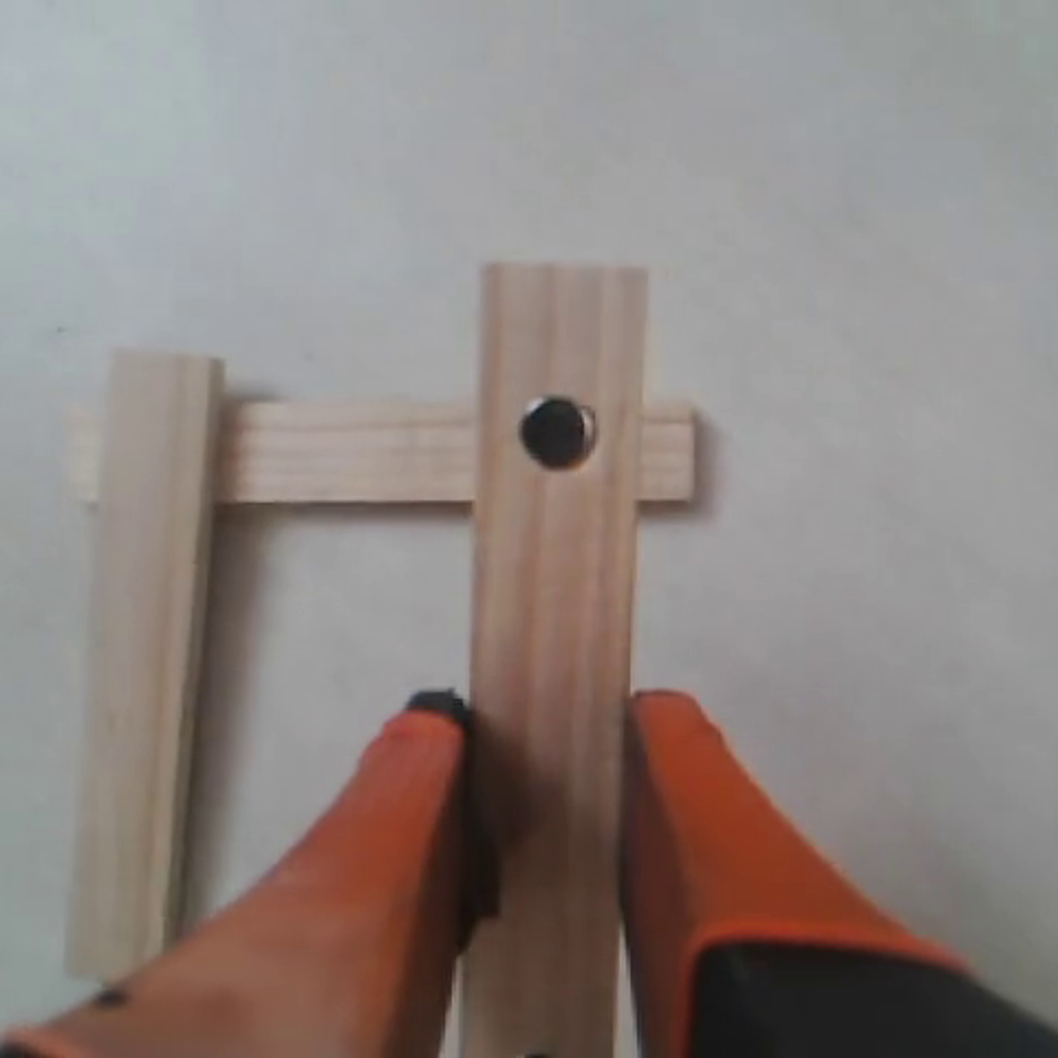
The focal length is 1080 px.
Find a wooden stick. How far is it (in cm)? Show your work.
Pixel: (159, 435)
Edge pixels: (90, 663), (195, 671)
Apparent span = sqrt((195 - 90)^2 + (671 - 663)^2) = 105 px
Physical span ≈ 1.7 cm
Depth = focal length * physical span / apparent span = 1080 * 1.7 / 105 = 17.5 cm
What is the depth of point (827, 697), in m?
0.192
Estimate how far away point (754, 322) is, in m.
0.194
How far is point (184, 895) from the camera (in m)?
0.192
